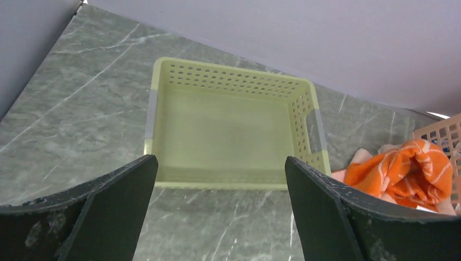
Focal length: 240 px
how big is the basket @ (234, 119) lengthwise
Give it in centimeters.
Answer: 29.6cm
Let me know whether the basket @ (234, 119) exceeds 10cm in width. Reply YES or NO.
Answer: YES
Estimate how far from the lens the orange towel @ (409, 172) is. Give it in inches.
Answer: 17.5in
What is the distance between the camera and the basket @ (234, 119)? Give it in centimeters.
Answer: 47.1cm
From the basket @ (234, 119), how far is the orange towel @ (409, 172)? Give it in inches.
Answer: 13.8in
